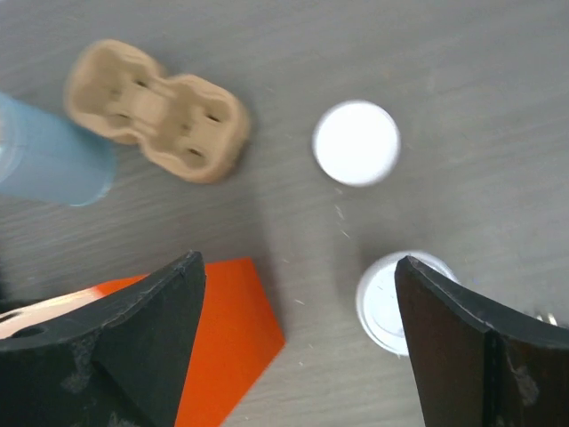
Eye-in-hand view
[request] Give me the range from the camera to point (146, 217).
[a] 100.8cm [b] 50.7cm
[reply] [b]
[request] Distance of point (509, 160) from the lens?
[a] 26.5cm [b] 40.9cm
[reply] [b]
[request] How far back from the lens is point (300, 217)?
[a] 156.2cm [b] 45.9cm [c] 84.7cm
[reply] [b]
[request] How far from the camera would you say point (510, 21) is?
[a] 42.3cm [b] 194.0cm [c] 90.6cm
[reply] [a]
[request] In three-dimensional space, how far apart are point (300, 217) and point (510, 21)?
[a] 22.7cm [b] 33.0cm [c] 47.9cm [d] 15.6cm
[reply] [b]
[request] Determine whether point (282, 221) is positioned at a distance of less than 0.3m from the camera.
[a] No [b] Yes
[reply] [a]
